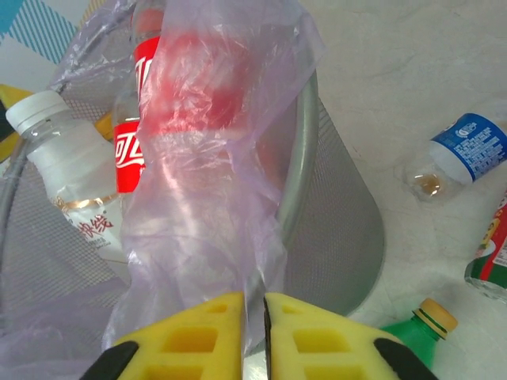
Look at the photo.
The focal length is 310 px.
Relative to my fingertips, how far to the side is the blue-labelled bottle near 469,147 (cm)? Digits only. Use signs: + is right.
+19.6

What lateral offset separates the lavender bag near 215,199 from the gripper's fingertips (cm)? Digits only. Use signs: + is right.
-1.5

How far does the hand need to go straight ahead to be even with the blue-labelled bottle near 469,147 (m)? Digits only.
0.200

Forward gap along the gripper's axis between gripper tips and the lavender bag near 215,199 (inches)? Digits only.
1.5

